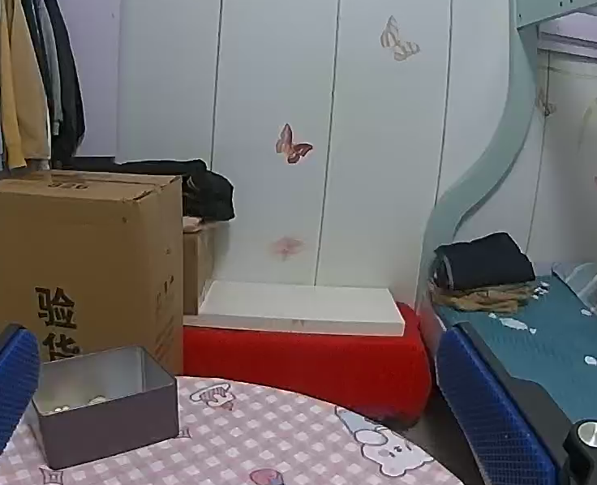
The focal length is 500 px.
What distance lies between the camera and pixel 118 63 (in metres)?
1.595

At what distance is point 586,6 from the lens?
41.94 inches

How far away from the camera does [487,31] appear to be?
158.0cm

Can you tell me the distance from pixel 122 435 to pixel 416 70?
59.98 inches

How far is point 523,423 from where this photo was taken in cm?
8.2

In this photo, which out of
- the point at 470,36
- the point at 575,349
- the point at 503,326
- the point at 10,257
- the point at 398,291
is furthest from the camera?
the point at 398,291

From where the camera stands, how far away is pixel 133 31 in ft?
5.146

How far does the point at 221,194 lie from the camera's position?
1.545 metres

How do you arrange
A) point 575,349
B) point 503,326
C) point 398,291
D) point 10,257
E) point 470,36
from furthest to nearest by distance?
point 398,291
point 470,36
point 503,326
point 575,349
point 10,257

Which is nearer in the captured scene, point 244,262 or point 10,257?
point 10,257

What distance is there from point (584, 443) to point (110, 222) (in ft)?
3.396

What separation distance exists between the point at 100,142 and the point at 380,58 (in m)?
1.009

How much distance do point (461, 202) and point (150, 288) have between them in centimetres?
113.7

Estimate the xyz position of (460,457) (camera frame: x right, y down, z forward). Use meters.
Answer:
(0.525, 0.690, 1.442)

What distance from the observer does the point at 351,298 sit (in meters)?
1.702

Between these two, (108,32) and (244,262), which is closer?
(108,32)

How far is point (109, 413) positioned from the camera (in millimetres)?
429

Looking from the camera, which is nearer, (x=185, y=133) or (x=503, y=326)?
(x=503, y=326)

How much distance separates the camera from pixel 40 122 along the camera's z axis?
1244 millimetres

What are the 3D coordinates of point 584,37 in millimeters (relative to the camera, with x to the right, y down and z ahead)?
(1089, -715, 1537)

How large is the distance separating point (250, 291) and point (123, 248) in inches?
29.54

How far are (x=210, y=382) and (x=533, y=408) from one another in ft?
1.813

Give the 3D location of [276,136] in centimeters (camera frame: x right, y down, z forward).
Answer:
(-7.4, -35.9, 168.4)
